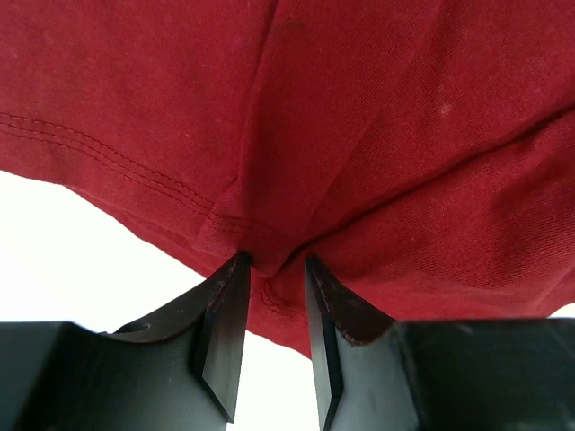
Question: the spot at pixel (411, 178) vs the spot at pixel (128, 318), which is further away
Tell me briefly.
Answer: The spot at pixel (128, 318) is the more distant one.

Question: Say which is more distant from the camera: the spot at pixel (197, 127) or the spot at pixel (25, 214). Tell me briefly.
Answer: I'd go with the spot at pixel (25, 214).

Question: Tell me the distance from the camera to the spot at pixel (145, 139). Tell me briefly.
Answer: Looks like 12.2 cm.

